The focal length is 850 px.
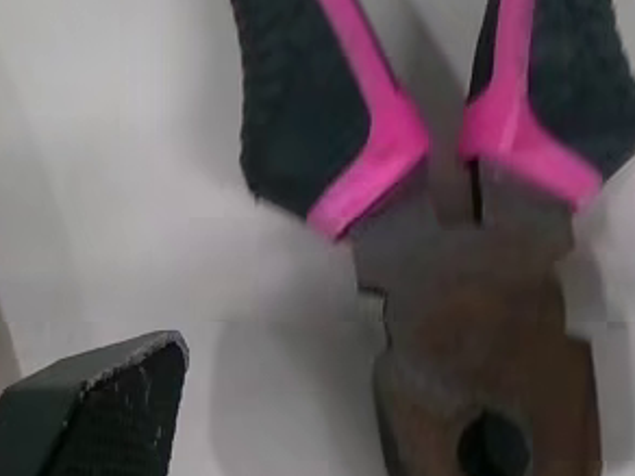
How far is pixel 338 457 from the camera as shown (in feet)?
0.364

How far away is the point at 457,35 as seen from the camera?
0.118m

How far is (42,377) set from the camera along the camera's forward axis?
8.2cm

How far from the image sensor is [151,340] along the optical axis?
99 mm

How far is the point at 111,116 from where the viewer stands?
0.118 metres

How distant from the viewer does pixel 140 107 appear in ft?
0.387

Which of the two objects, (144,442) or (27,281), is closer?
(144,442)

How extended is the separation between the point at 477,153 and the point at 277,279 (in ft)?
0.103

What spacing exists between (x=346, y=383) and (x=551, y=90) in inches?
1.79

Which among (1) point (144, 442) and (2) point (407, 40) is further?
(2) point (407, 40)

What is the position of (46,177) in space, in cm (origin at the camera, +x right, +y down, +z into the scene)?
(-3.5, -0.8, 11.7)

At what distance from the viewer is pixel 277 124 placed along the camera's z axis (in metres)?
0.100

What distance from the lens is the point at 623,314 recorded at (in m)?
0.110

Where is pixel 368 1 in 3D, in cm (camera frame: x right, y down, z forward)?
(0.7, -3.2, 11.9)

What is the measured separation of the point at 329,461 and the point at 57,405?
4.6 centimetres

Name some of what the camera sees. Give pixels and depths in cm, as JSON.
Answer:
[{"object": "pliers", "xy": [453, 198], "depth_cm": 11.0}]
